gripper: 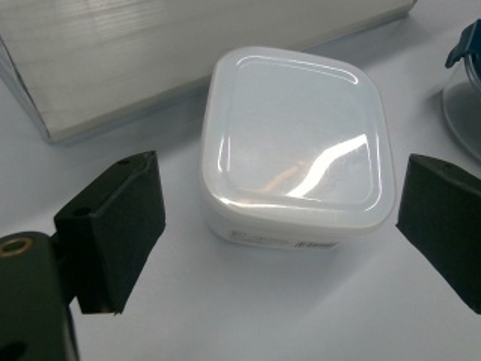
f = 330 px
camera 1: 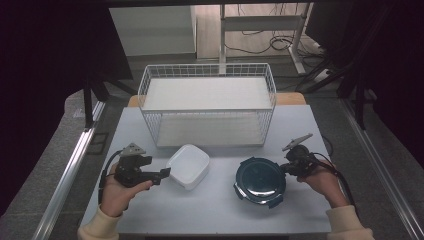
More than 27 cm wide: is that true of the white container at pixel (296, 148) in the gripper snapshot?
no

